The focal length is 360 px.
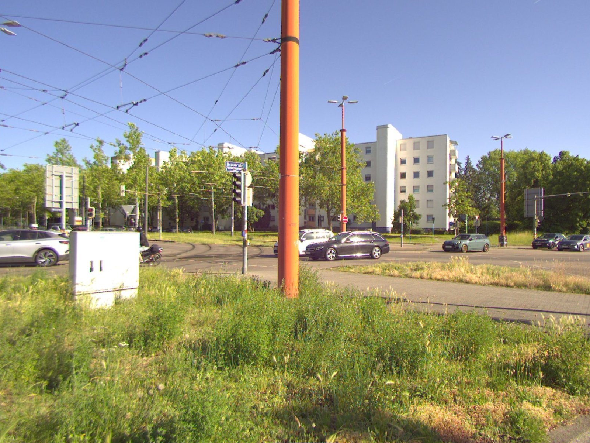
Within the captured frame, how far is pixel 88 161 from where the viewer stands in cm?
5158

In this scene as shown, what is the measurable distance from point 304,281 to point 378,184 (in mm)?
66242

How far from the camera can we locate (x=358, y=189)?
5595 centimetres

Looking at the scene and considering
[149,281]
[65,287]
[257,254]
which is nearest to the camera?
[65,287]

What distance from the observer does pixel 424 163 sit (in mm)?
70220

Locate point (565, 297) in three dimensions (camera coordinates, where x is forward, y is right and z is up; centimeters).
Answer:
(784, 601, -163)

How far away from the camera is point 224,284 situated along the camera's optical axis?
7687mm

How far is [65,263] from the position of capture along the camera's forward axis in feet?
22.1

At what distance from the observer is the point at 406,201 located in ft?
196

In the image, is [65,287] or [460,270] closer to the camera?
[65,287]

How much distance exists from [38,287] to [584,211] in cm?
7314

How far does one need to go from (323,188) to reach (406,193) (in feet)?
57.9

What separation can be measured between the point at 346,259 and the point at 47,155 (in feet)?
184

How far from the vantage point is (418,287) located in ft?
30.4

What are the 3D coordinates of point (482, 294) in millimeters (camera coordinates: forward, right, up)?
(8223, 4349, -1619)

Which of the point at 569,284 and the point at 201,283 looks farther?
the point at 569,284

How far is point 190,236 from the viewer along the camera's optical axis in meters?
44.7

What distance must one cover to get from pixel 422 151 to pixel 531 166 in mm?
23760

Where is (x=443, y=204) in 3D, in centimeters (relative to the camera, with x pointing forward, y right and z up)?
(6845, 2839, 309)

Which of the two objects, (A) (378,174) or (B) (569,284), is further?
(A) (378,174)

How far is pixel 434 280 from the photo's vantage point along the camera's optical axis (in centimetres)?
1047

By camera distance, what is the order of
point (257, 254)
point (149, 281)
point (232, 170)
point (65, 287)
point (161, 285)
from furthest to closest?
1. point (257, 254)
2. point (232, 170)
3. point (149, 281)
4. point (161, 285)
5. point (65, 287)

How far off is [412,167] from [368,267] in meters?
62.9
